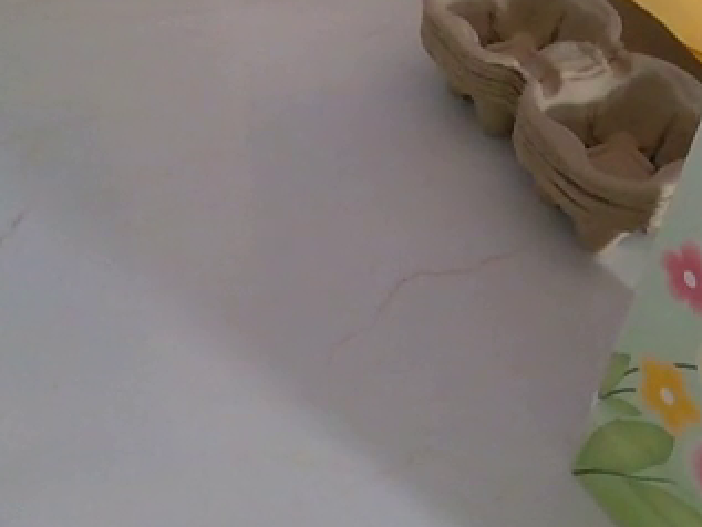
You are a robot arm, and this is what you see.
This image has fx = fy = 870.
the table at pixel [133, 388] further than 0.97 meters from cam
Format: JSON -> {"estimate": false}
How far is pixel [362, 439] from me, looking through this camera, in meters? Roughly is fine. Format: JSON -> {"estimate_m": 0.39}
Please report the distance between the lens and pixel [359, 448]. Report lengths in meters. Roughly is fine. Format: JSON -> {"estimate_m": 0.39}
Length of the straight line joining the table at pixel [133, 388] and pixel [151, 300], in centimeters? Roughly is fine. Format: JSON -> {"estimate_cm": 5}
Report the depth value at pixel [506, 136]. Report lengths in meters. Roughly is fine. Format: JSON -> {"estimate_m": 0.53}
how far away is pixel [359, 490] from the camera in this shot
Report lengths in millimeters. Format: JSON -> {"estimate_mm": 375}
